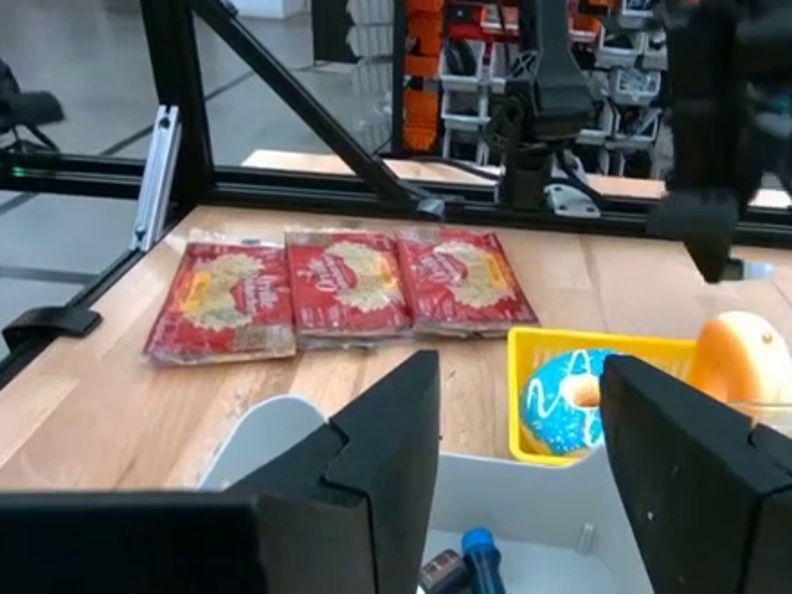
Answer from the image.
Input: Lateral avoidance of the blue iced doughnut at pixel 564,423: which direction should the gripper move?
Output: Left.
Input: Is the gripper positioned right of where the orange doughnut at pixel 740,371 is?
Output: No.
Input: Moving the small bottle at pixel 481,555 horizontally to reach the orange doughnut at pixel 740,371: right or left?
Output: Right.
Input: The orange doughnut at pixel 740,371 stays where it is. Does the small bottle need to move up or down in the image to get there?
Output: Up.
Input: With this view, which vertical direction should the gripper go to line up with the blue iced doughnut at pixel 564,423?
Output: Down.
